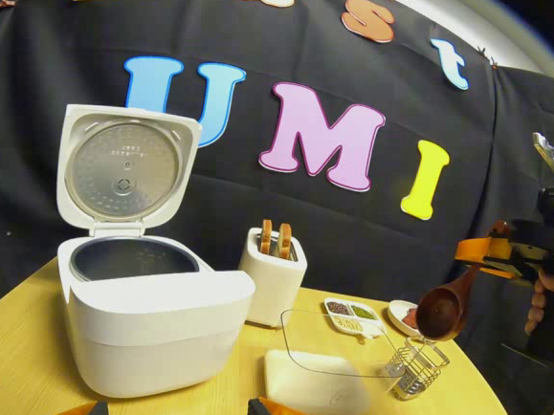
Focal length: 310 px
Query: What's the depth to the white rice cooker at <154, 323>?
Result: 0.268 m.
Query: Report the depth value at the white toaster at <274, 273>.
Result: 0.566 m.
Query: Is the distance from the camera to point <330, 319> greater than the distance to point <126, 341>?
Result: Yes.
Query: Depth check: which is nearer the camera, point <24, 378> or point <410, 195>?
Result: Point <24, 378>.
